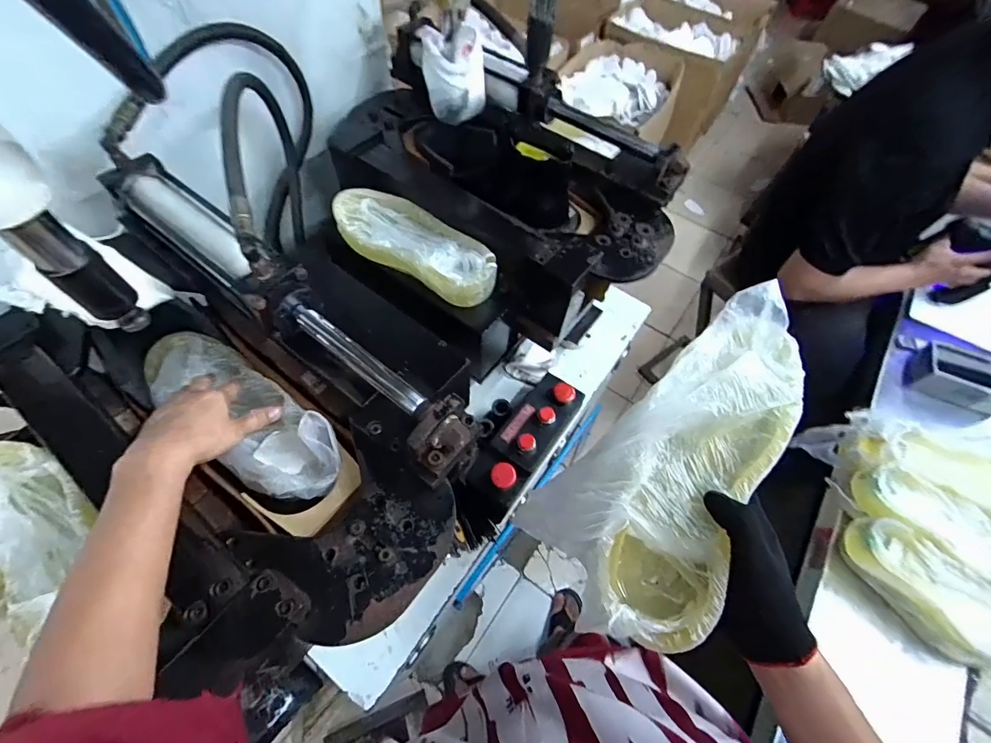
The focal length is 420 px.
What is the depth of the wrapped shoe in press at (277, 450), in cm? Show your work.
Endpoints: (148, 350), (333, 488)
Physical span ≈ 28.5 cm
Span in pixels = √((333 - 148)² + (488 - 350)²) = 231 px
Distance from the camera = focal length · physical span / span in pixels = 420 · 28.5 / 231 = 51.8 cm
